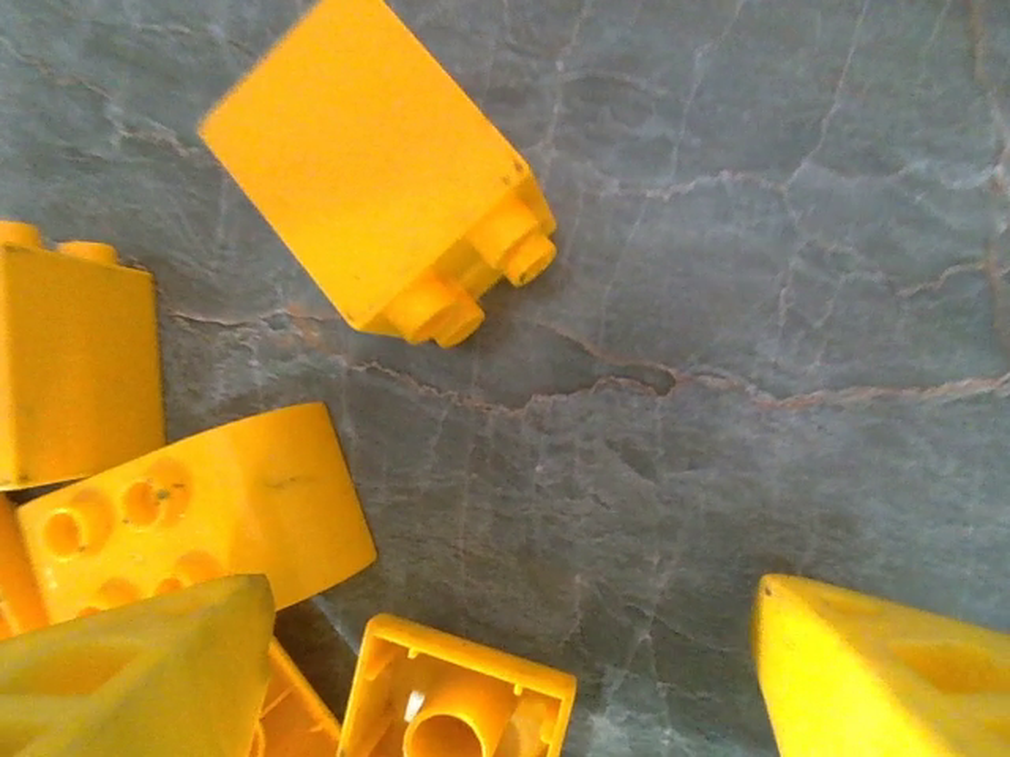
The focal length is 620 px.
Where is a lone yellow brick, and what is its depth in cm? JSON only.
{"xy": [371, 174], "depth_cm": 8.2}
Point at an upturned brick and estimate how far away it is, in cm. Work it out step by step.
Location: (458, 694)
Edge pixels: (352, 682), (566, 730)
Size in pixels = √((566 - 352)² + (730 - 682)²) = 219 px
True size ≈ 3.6 cm
Distance from the camera = focal length × true size / size in pixels = 620 × 3.6 / 219 = 10.2 cm
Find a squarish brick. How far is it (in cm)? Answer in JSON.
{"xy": [71, 371], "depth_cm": 10.3}
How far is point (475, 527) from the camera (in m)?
0.111
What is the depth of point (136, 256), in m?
0.125
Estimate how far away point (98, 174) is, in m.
0.126
